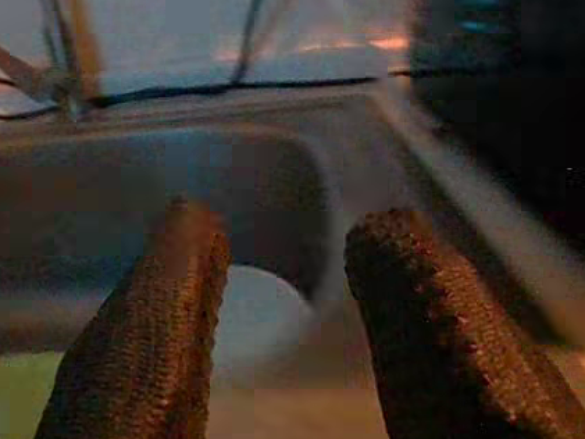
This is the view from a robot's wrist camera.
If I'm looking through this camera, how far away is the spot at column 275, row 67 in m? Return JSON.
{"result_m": 0.479}

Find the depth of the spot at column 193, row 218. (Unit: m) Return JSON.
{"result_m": 0.092}

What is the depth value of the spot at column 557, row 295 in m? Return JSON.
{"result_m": 0.175}

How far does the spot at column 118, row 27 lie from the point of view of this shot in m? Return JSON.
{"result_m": 0.467}

